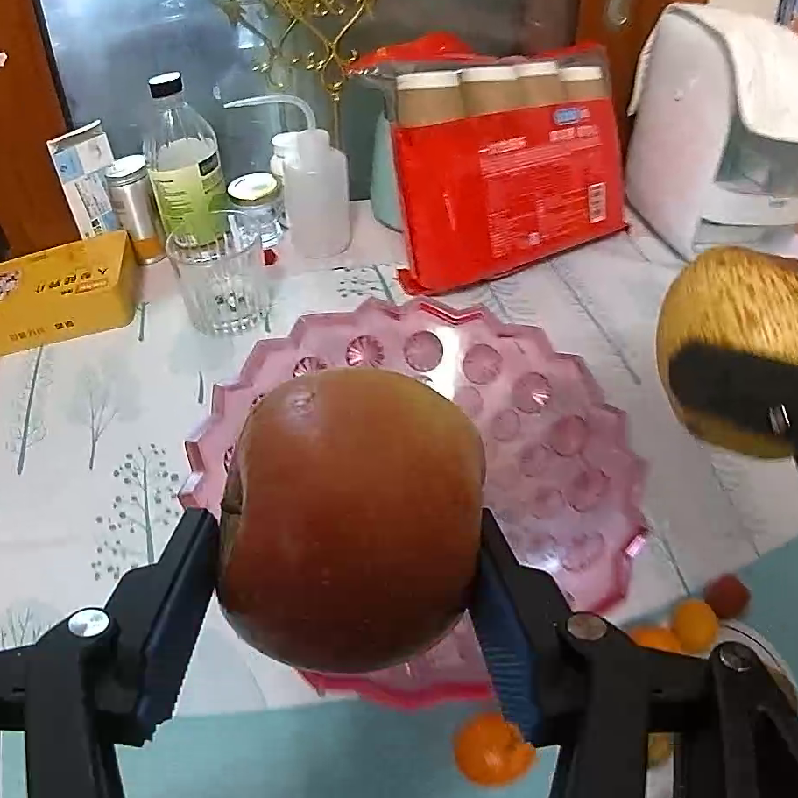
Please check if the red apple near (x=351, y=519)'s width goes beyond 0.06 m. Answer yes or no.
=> No.
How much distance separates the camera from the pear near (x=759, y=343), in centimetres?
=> Maybe 9.5 cm.
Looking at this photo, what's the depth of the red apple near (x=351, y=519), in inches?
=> Maybe 3.3 in.
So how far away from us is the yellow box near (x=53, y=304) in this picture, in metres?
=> 0.461 m.
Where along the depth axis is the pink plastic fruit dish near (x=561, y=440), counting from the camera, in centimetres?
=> Roughly 34.0 cm from the viewpoint.
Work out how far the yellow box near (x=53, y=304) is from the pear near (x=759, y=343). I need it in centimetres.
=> Estimated: 51.8 cm.
